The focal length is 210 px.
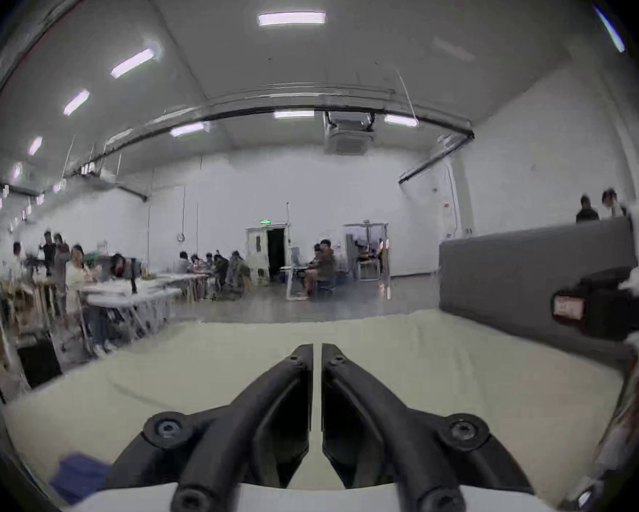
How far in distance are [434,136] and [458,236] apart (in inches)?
154.63

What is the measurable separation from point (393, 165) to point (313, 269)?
19.475 ft

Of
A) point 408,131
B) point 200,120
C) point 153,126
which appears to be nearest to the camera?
point 200,120

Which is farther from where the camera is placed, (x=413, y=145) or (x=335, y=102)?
(x=413, y=145)

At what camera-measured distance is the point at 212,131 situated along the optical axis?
4.839m

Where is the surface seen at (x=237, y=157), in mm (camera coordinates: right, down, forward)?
(-3158, -3821, 6959)

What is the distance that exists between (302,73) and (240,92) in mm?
1618

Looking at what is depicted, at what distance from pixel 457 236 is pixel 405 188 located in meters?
2.756

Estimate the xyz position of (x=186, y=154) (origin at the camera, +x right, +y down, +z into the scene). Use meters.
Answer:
(-5.252, -4.049, 6.416)

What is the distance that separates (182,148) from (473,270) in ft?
29.064

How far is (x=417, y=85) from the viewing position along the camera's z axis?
3858 mm

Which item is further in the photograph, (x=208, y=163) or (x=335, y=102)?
(x=208, y=163)

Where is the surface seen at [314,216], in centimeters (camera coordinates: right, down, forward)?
(-15.8, -141.6, 722.9)

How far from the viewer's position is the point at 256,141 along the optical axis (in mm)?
6714

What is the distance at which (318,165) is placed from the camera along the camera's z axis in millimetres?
7263

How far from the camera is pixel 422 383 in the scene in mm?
545

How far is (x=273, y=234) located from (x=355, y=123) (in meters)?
4.663

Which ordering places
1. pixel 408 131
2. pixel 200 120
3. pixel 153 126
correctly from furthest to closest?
1. pixel 408 131
2. pixel 153 126
3. pixel 200 120

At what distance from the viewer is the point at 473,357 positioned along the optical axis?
61.3 cm

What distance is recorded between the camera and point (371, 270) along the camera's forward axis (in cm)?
743.8

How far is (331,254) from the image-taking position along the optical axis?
448.7 cm

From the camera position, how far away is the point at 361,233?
7416 mm

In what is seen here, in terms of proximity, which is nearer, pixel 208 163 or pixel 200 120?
pixel 200 120
